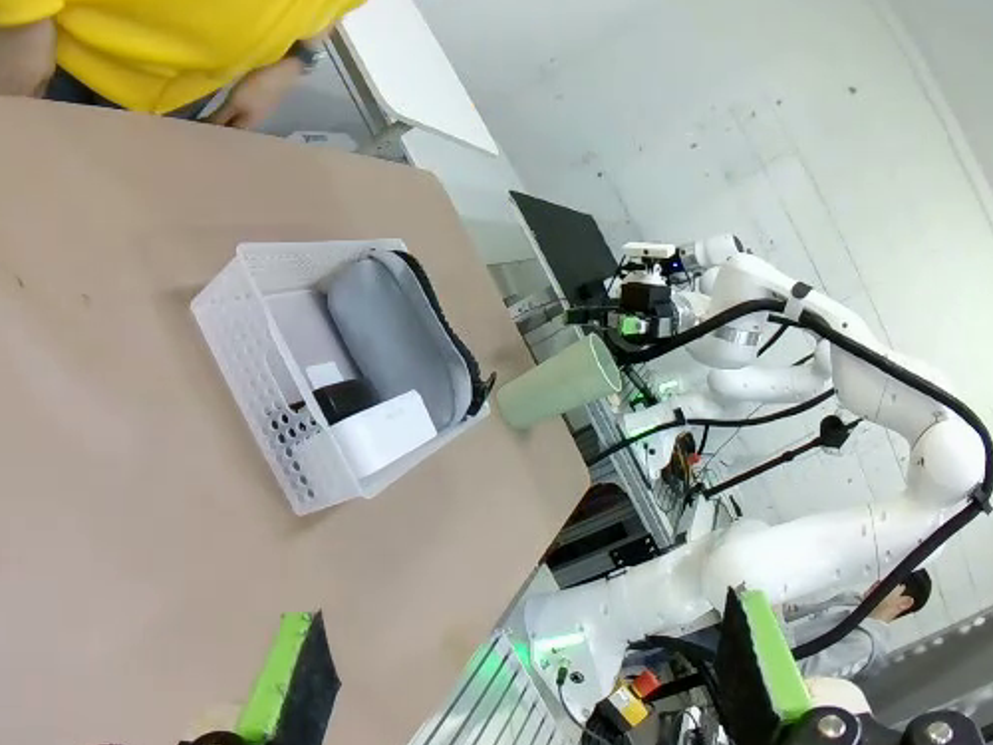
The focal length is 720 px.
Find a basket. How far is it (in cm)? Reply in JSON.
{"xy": [261, 310], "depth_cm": 51.2}
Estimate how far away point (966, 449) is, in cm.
74.2
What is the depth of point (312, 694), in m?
0.13
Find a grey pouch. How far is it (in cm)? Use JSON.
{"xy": [398, 334], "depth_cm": 70.1}
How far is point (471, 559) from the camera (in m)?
0.75
